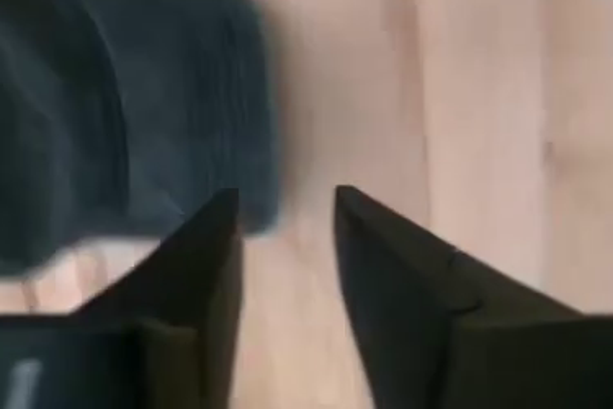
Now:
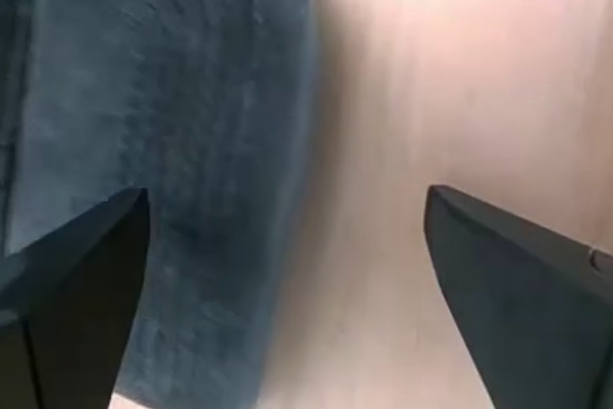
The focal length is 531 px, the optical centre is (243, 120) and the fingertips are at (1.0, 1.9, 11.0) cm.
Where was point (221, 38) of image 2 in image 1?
[220, 42]
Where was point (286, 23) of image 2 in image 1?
[251, 31]
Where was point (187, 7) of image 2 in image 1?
[195, 28]
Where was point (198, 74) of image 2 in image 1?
[214, 63]
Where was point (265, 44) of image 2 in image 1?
[242, 42]
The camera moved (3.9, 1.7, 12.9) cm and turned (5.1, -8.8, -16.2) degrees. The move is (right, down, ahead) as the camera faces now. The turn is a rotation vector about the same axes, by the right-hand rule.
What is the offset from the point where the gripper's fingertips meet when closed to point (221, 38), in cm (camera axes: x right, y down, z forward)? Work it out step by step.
Same point in image 1: (220, 42)
Lens distortion: small
Corrected for the turn = (220, 42) rotated by (-5.1, 8.8, 16.2) degrees = (317, 97)
Disparity in x = 317 - 221 = 96 px
Pixels from centre = 317 - 243 = 74 px
Depth = (focal length * move right - pixels from centre * move ahead) / disparity = (531 * 3.9 - 74 * 12.9) / 96 = (2070.9 - 954.6) / 96 = 1116.3 / 96 = 11.6 cm
Right of the camera = (x - centre x) * depth / focal length = (221 - 243) * 11.6 / 531 = -0.5 cm
Down from the camera = (y - centre y) * depth / focal length = (38 - 120) * 11.6 / 531 = -1.8 cm
Offset = (right, down, depth) - fingertips = (-0.5, -1.8, 11.6) - (1.0, 1.9, 11.0) = (-1.5, -3.7, 0.6) cm
Between the fingers? no
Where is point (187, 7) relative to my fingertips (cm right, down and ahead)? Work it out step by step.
Same point in image 1: (195, 28)
Lens distortion: small
Corrected for the turn = (195, 28) rotated by (-5.1, 8.8, 16.2) degrees = (296, 77)
Disparity in x = 296 - 187 = 109 px
Pixels from centre = 296 - 243 = 53 px
Depth = (focal length * move right - pixels from centre * move ahead) / disparity = (531 * 3.9 - 53 * 12.9) / 109 = (2070.9 - 683.7) / 109 = 1387.2 / 109 = 12.7 cm
Right of the camera = (x - centre x) * depth / focal length = (187 - 243) * 12.7 / 531 = -1.3 cm
Down from the camera = (y - centre y) * depth / focal length = (7 - 120) * 12.7 / 531 = -2.7 cm
Offset = (right, down, depth) - fingertips = (-1.3, -2.7, 12.7) - (1.0, 1.9, 11.0) = (-2.3, -4.6, 1.7) cm
Between the fingers? no
